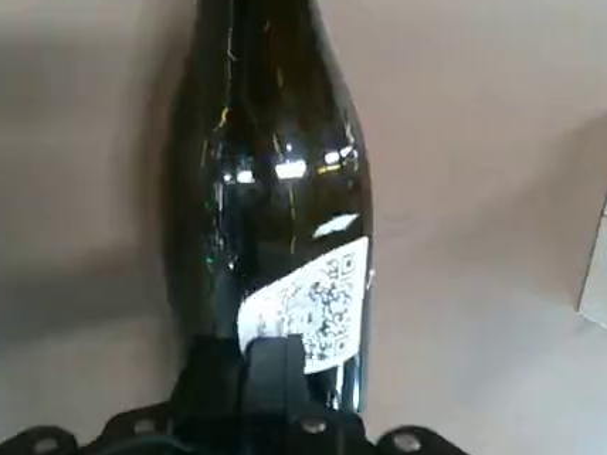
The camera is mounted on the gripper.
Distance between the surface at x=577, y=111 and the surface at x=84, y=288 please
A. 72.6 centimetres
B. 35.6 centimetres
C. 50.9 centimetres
B
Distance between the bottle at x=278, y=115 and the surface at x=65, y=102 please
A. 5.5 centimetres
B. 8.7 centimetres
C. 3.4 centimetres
B
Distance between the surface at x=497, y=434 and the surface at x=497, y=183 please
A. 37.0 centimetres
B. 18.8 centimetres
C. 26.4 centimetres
C
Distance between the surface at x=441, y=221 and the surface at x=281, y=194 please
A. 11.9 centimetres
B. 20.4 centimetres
B
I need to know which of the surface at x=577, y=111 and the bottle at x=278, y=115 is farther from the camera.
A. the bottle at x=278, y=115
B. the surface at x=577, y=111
B
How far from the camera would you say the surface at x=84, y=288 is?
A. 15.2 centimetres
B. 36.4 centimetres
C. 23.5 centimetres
C
